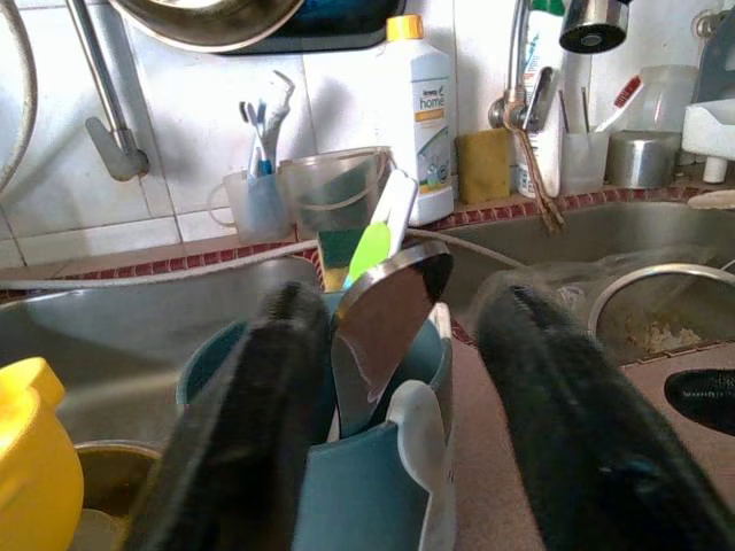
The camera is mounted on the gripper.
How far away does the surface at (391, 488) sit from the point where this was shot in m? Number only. 0.12
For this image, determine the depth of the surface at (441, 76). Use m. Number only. 0.51
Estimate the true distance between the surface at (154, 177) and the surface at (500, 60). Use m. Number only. 0.46
